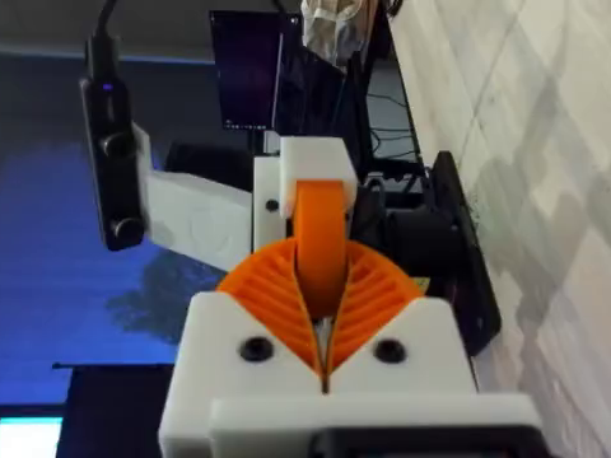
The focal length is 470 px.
Guess how far the point at (245, 218) is from the lens.
A: 0.604m B: 0.147m C: 1.227m D: 0.298m
D
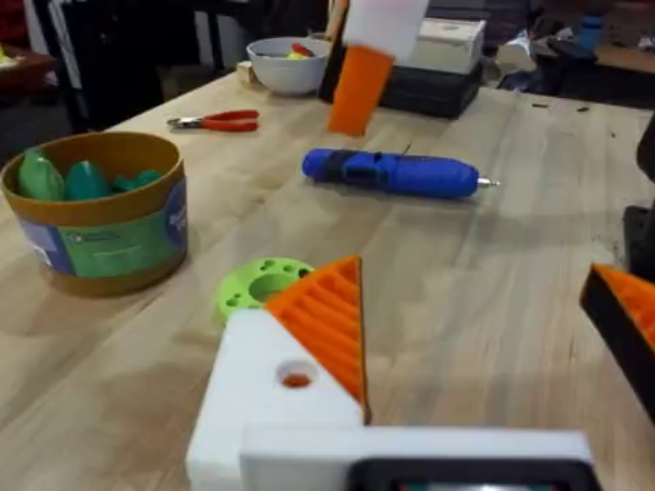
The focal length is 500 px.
Guess how far the can @ (97, 212) is from the lens.
A: 0.379m B: 0.257m
A
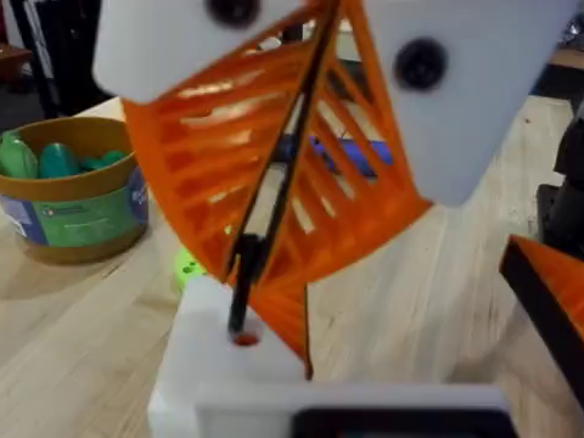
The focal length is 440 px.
Guess how far the holder @ (219, 383) is from the lens.
A: 0.099m B: 0.150m
A
